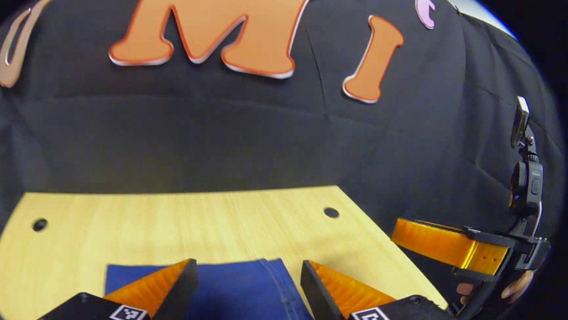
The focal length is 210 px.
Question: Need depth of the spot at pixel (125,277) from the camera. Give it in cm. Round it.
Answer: From the viewpoint of this photo, the spot at pixel (125,277) is 25 centimetres away.

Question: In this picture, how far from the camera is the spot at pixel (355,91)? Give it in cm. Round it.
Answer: The spot at pixel (355,91) sits 52 centimetres from the camera.

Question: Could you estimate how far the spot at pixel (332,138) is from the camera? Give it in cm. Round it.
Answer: Measured from the camera, the spot at pixel (332,138) is 60 centimetres away.

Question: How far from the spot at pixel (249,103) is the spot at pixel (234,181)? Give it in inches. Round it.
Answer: The direct distance between the spot at pixel (234,181) and the spot at pixel (249,103) works out to 9 inches.

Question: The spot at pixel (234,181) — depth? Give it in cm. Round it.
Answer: Along the camera's viewing axis, the spot at pixel (234,181) is 54 centimetres out.

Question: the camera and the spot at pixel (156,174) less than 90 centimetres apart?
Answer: Yes.

